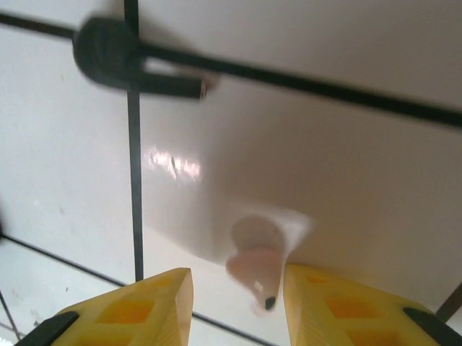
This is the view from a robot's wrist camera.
Measured sideways from the fingers, the position of the blurred black earbud at (x=108, y=51) is 3 centimeters to the left.
